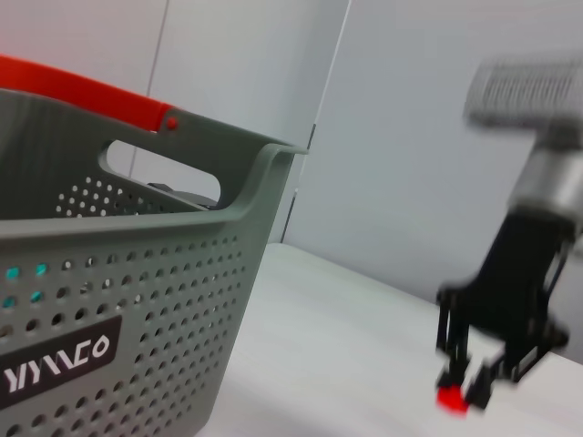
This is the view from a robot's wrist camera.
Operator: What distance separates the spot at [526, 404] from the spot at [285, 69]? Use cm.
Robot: 51.4 cm
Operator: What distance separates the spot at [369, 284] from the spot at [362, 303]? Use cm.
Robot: 11.2 cm
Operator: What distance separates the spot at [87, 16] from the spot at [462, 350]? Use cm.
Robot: 40.3 cm
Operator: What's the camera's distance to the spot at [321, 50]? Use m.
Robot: 0.851 m
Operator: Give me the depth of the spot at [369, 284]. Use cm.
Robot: 84.4 cm
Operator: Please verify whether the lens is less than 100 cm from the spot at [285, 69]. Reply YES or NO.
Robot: YES
